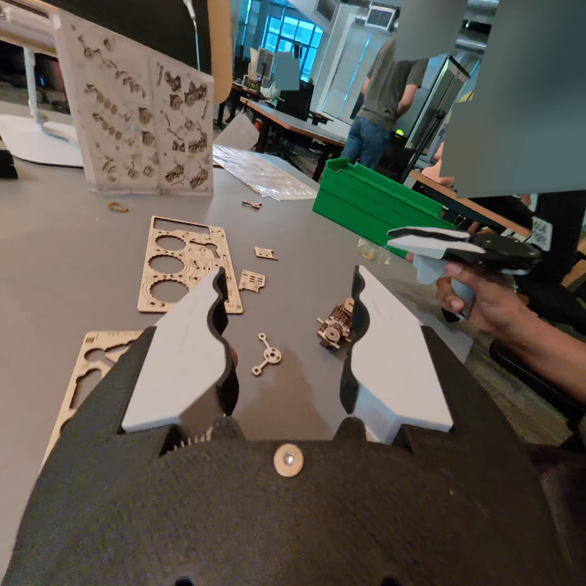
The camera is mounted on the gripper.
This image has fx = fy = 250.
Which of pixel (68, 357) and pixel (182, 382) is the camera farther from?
pixel (68, 357)
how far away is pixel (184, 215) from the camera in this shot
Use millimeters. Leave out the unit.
346
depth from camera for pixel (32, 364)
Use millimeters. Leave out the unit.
152
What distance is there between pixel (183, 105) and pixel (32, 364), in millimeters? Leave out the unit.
368
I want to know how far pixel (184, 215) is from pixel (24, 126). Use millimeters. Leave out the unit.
283
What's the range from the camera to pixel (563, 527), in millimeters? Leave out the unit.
153
